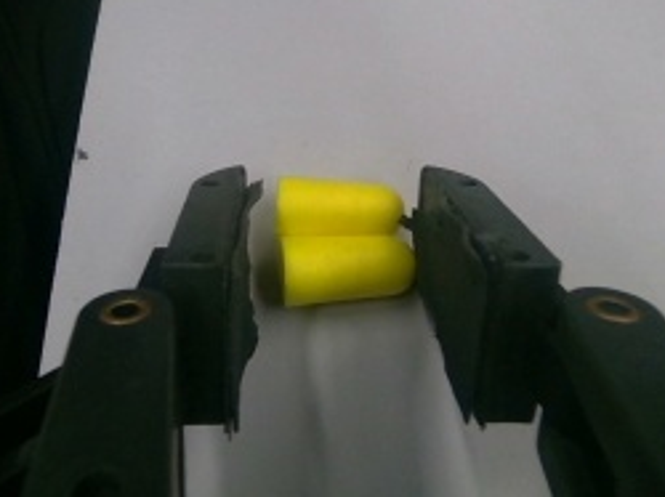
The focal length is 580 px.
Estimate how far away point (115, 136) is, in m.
0.13
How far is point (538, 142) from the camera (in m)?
0.13
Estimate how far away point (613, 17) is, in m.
0.15
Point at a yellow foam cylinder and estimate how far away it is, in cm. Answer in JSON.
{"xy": [344, 267], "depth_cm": 10.2}
